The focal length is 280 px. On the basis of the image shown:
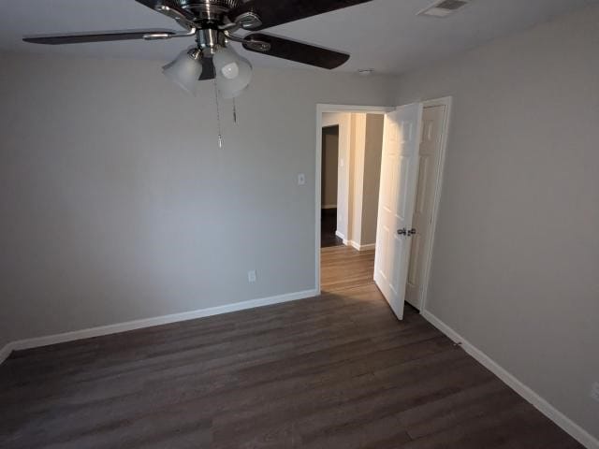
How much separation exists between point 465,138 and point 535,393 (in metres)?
1.83

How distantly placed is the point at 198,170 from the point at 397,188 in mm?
1875

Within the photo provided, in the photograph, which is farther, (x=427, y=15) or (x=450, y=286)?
(x=450, y=286)

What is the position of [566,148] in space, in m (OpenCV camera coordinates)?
(1.49, -0.42, 1.56)

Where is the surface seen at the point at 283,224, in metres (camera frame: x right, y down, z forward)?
(-0.17, 0.00, 2.88)

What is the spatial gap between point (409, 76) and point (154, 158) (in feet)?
8.14

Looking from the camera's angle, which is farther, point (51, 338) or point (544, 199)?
point (51, 338)

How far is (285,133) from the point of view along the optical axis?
8.73ft

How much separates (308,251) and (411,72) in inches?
80.1

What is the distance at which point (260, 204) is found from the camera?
108 inches

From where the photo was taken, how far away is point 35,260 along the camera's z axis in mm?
2291

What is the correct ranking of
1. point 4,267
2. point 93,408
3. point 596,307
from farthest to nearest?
point 4,267 → point 93,408 → point 596,307

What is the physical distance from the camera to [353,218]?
475 centimetres

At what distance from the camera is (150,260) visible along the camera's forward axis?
2.56 m

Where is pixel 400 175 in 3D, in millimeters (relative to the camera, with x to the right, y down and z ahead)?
(958, -468, 2674)

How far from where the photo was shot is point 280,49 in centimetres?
117

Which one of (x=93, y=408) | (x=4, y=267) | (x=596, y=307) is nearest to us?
(x=596, y=307)

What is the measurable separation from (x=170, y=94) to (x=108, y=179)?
86cm

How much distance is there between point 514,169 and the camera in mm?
1856

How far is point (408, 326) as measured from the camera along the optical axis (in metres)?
2.65

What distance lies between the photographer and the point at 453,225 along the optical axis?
2379mm

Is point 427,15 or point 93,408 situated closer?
point 427,15

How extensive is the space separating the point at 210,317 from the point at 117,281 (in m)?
0.91
